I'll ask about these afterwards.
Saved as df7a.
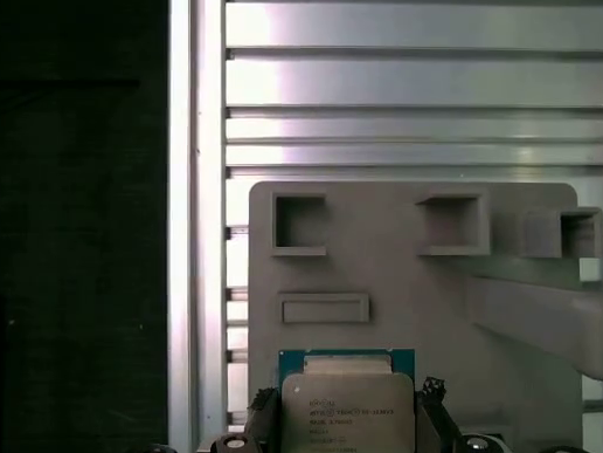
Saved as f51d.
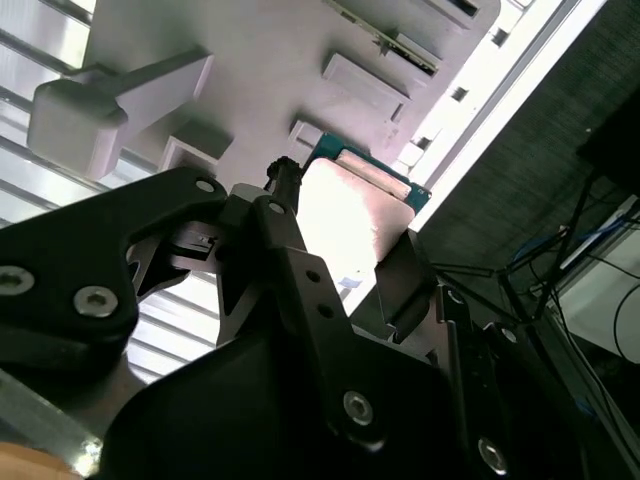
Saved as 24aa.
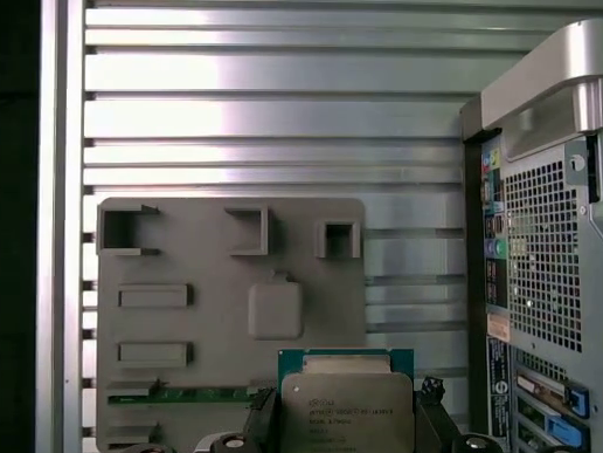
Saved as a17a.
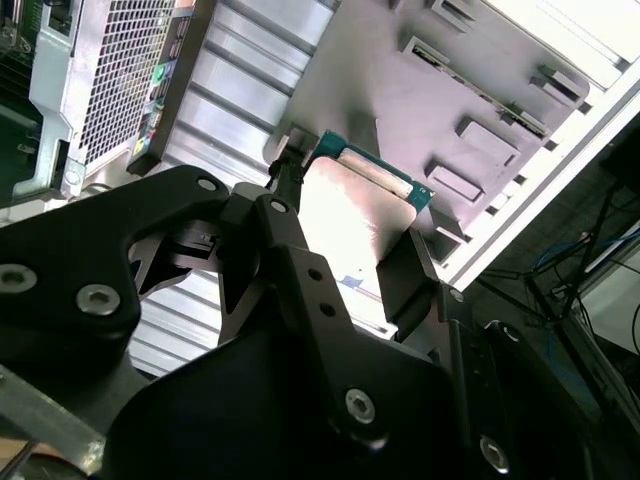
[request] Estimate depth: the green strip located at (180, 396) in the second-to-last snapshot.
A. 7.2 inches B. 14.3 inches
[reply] B
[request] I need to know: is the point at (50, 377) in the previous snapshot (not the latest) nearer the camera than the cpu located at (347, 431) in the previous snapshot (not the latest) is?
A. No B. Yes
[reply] A
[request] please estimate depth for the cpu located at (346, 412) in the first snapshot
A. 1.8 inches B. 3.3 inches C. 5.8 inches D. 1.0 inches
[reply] C
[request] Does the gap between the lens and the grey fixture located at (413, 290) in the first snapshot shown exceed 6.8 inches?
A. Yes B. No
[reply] A
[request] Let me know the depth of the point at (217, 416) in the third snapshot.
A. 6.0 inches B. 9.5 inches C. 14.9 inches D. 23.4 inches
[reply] C
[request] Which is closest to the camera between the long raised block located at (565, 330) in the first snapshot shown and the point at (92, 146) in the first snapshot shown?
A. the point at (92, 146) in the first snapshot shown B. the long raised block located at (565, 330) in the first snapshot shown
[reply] B
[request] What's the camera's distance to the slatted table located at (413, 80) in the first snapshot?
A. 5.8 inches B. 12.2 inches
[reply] B
